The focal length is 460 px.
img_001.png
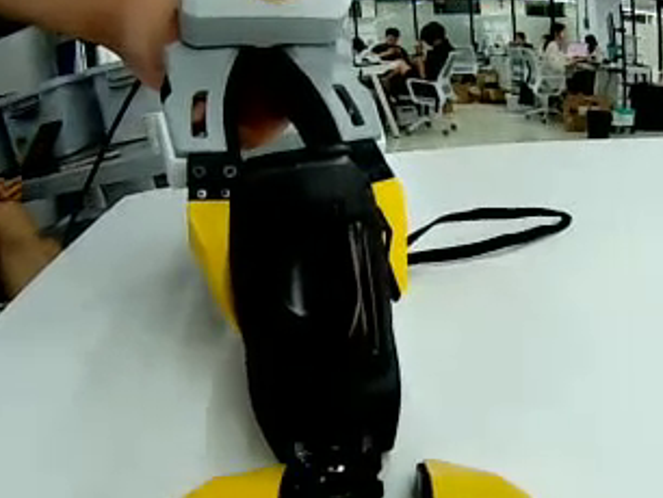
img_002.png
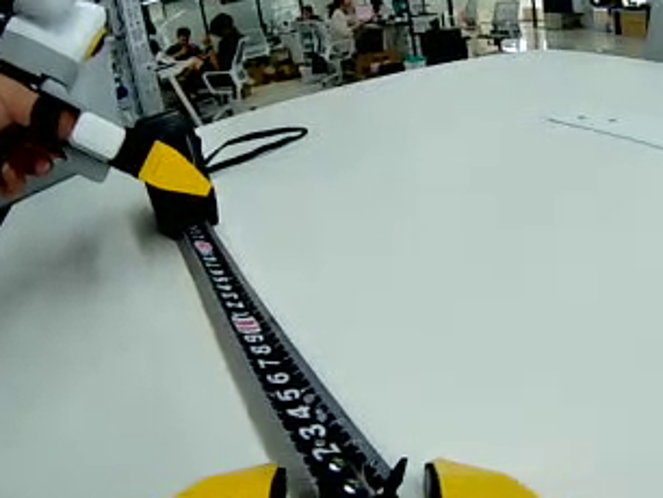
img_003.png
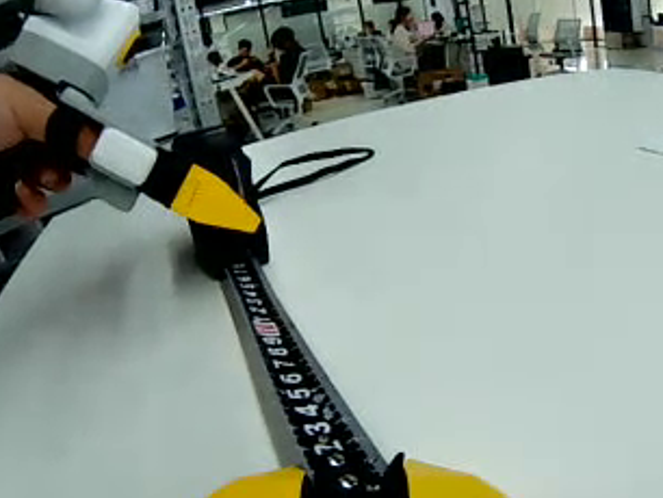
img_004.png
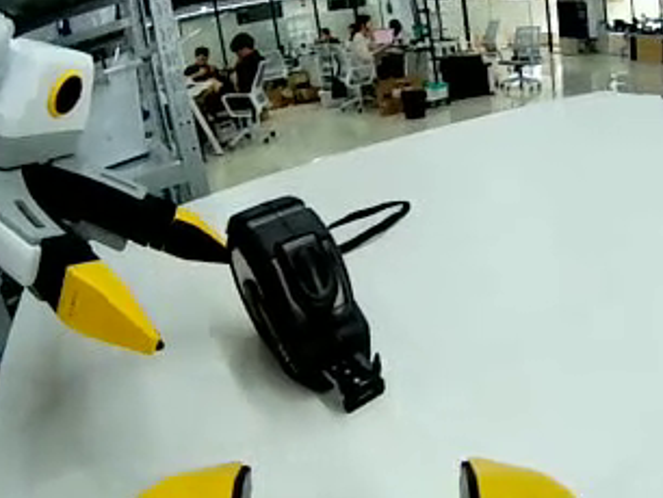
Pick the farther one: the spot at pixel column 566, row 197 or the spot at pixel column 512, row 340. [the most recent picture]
Probably the spot at pixel column 566, row 197.
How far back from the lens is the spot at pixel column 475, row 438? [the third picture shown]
The spot at pixel column 475, row 438 sits about 13.0 cm away.
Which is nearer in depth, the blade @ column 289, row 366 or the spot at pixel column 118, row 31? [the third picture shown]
Closer: the blade @ column 289, row 366
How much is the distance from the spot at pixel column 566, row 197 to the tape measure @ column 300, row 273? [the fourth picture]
roughly 29.2 cm
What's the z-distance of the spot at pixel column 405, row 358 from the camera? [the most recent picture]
Estimated at 23.4 cm.
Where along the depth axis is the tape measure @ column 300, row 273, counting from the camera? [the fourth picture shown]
Roughly 20.5 cm.
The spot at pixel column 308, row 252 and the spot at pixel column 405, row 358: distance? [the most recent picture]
Estimated: 7.9 cm.
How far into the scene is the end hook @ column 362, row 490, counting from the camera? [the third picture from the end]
Looks like 10.9 cm.
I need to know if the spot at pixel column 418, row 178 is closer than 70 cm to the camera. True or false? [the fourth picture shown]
True
